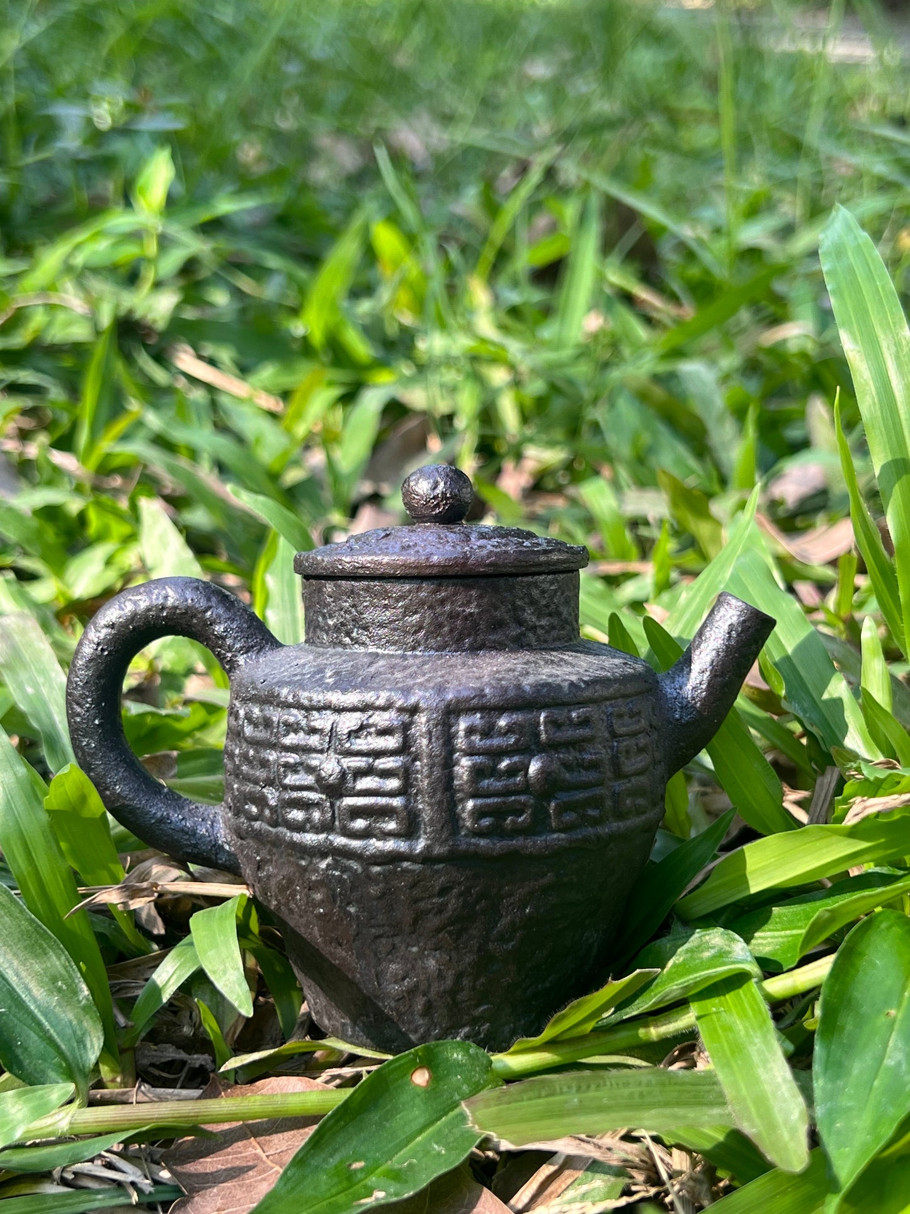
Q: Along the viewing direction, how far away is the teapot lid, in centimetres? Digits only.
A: 30.9
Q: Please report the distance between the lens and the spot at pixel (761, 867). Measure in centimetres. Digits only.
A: 31.5
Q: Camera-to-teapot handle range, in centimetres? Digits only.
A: 32.4
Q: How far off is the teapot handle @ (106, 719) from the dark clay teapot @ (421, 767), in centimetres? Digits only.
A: 7.0
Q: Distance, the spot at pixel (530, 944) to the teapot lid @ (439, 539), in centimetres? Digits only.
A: 7.5
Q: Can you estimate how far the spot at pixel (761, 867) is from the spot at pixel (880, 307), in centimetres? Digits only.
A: 11.9
